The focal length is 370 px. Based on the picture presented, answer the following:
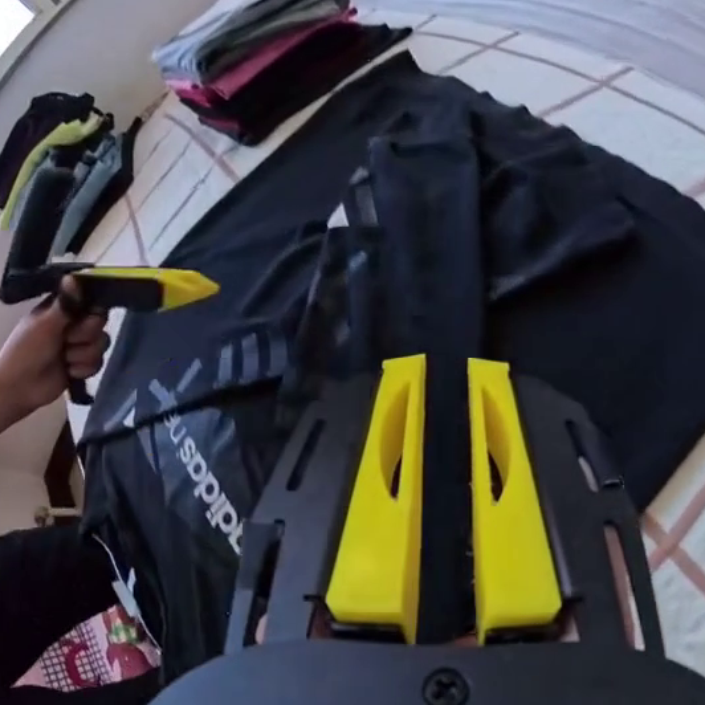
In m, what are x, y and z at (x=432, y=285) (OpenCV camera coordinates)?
(0.063, -0.055, 0.295)

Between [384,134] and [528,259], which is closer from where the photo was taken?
[528,259]

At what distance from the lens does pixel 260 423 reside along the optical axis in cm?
33.3

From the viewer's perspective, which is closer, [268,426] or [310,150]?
[268,426]

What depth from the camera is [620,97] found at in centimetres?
29.5

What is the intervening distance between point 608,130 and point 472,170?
0.161 m

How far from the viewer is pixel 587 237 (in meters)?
0.239

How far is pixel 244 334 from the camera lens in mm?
370

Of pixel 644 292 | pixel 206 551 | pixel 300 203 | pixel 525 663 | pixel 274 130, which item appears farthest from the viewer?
pixel 274 130

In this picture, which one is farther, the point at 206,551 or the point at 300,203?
the point at 300,203

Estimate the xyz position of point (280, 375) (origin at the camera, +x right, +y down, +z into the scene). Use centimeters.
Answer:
(-6.5, 1.9, 33.3)

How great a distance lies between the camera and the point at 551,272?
24.8 centimetres

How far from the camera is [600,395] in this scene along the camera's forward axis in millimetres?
210

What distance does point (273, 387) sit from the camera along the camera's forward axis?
13.29 inches

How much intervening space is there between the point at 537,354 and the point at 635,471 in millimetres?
107

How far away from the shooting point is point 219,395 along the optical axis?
0.363 metres

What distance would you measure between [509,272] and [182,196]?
21.29 inches

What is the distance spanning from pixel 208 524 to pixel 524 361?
31.7 centimetres

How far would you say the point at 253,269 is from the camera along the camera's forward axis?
397 millimetres

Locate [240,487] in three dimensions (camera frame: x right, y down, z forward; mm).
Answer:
(-106, 116, 321)

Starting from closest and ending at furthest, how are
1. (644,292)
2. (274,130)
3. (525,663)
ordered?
1. (525,663)
2. (644,292)
3. (274,130)

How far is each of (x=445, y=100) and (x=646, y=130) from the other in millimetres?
222

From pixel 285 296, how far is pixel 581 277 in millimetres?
262
